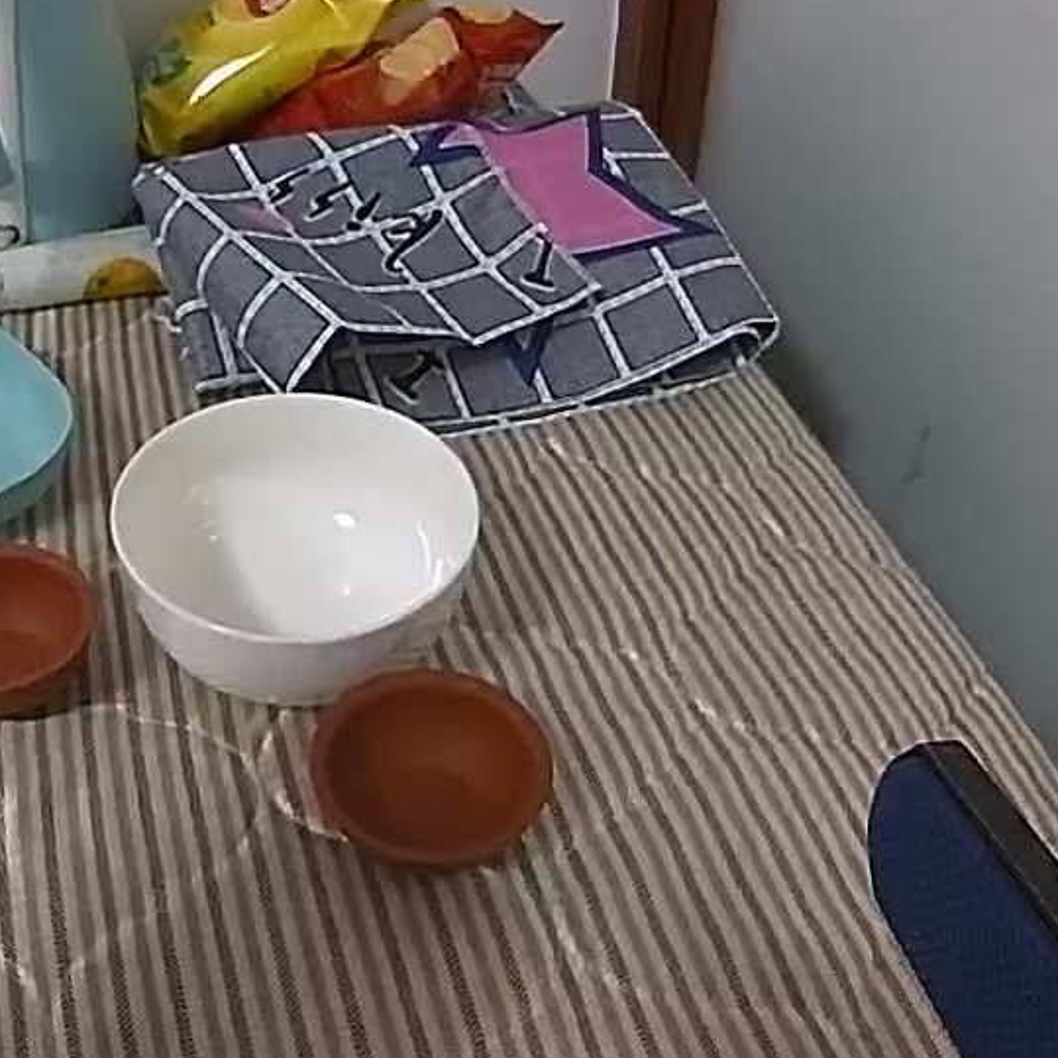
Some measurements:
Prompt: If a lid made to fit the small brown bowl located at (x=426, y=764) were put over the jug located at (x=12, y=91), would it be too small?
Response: Yes

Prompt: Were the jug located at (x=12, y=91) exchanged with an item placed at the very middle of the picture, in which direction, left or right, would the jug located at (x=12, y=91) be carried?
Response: Right

